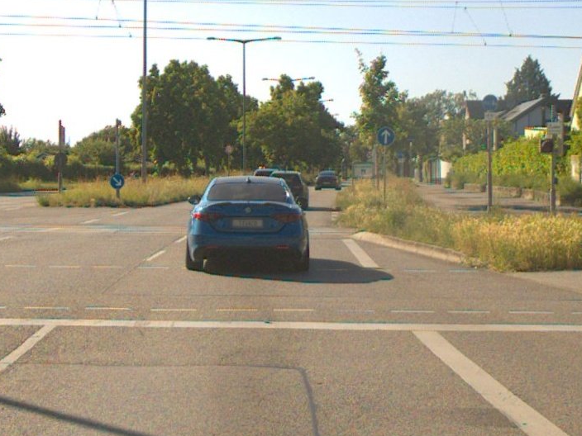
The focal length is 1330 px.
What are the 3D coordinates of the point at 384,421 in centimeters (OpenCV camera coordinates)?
(57, 117, 814)

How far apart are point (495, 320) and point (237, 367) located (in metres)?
4.42

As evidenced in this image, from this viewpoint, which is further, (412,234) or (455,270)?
(412,234)

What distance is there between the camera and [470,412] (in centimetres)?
845

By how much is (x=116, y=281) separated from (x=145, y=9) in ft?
166

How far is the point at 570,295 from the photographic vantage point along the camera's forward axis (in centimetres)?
1679

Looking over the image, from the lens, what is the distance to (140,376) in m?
9.73

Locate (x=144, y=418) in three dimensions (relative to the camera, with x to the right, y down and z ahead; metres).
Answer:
(-0.88, 1.15, 8.04)

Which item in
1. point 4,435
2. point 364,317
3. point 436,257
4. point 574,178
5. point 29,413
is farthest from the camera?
point 574,178

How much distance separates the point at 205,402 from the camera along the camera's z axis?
28.1 ft

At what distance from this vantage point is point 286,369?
10.1m

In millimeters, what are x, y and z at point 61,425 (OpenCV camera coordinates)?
(-1347, 1161, 7838)

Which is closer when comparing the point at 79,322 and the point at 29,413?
the point at 29,413

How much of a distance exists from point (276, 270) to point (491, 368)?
956 cm

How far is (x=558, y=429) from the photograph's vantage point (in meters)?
8.00

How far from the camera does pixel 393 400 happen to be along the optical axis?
8.89 meters

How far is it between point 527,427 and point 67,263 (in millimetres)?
13572

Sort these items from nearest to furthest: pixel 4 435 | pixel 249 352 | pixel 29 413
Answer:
pixel 4 435
pixel 29 413
pixel 249 352

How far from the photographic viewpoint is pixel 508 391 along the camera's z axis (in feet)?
30.7

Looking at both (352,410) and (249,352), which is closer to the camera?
(352,410)

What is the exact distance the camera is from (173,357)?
433 inches

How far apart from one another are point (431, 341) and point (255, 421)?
14.7 feet

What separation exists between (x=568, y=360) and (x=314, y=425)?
12.6ft
